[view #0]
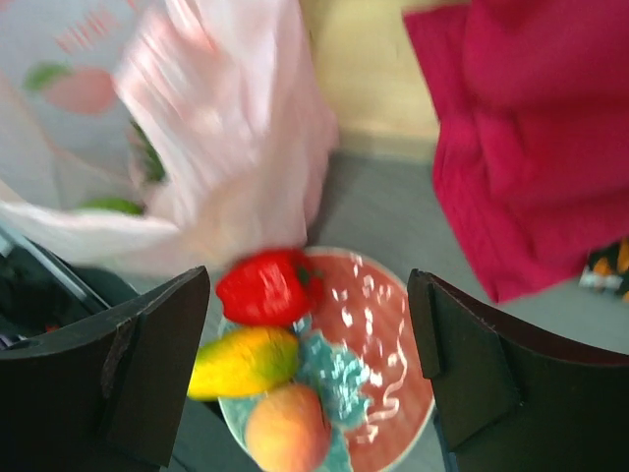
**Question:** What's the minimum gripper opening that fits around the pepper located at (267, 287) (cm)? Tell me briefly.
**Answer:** Width-wise, the pepper located at (267, 287) comes in at 9.3 centimetres.

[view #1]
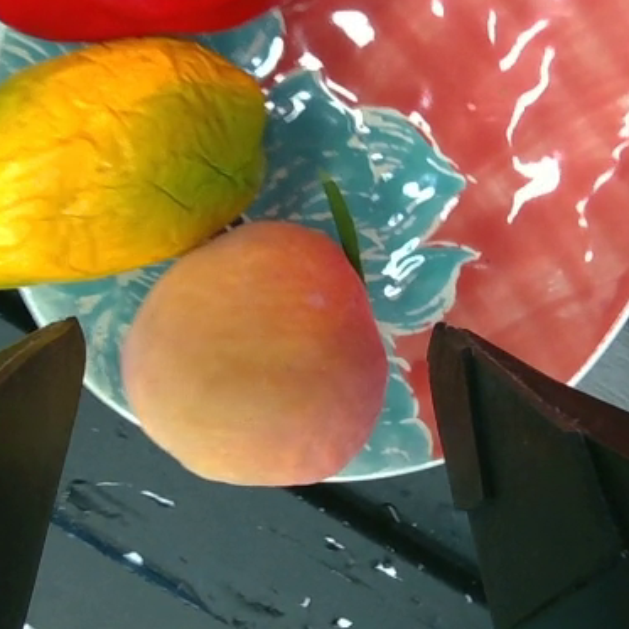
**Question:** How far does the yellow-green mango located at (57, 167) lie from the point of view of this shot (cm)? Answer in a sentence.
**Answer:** The yellow-green mango located at (57, 167) sits 15.7 centimetres from the camera.

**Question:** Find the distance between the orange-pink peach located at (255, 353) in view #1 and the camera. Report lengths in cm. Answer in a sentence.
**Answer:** The distance between the lens and the orange-pink peach located at (255, 353) in view #1 is 15.4 centimetres.

